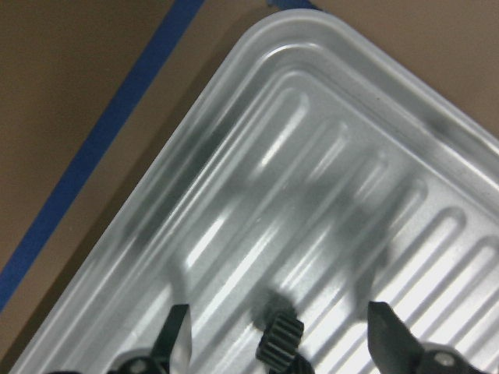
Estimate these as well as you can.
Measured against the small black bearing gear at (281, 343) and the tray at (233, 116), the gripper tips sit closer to the small black bearing gear.
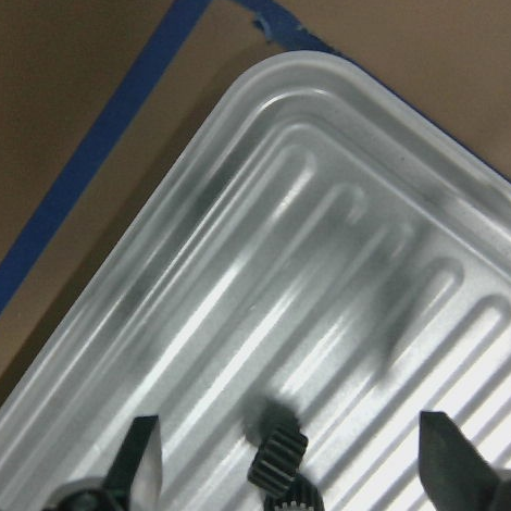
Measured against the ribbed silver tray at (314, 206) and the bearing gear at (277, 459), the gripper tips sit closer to the bearing gear.
